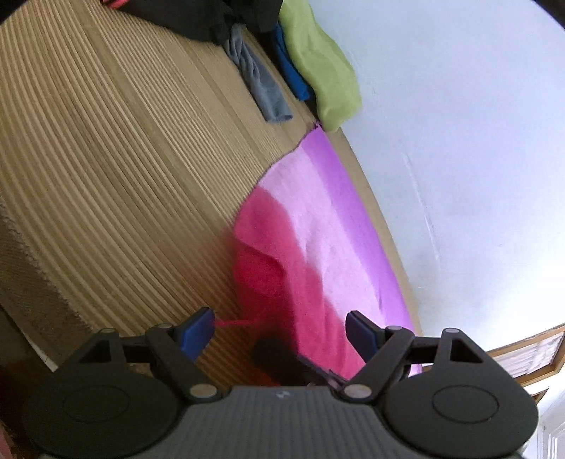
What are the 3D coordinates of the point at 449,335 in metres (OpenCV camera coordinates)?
(0.063, 0.037, 0.081)

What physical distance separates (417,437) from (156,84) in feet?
0.984

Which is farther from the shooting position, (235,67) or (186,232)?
(235,67)

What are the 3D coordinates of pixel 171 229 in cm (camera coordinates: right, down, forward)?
(-8.7, -0.7, 19.1)

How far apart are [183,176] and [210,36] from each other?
0.216 metres

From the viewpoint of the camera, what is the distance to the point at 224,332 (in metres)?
0.203

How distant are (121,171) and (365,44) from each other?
29.73 inches

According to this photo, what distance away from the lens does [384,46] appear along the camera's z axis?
1.871 ft

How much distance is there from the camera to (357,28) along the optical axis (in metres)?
0.557

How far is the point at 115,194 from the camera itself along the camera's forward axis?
0.513ft

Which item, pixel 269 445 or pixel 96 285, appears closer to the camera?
pixel 269 445

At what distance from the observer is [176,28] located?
214 mm

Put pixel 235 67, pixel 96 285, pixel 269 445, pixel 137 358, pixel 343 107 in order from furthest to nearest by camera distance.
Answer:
pixel 343 107
pixel 235 67
pixel 96 285
pixel 137 358
pixel 269 445

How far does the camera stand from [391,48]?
56.9cm

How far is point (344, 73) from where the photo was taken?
52.8 centimetres

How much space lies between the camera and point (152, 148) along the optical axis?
0.637 ft

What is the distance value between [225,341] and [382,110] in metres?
0.768

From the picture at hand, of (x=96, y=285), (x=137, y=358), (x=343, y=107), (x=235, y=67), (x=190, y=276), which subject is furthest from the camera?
(x=343, y=107)

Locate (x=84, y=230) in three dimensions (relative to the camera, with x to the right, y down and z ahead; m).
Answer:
(-0.124, -0.005, 0.130)

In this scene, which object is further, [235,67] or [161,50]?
[235,67]

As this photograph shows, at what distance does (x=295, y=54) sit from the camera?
1.383 ft

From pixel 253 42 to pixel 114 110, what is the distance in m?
0.373

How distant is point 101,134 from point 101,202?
5.8 centimetres
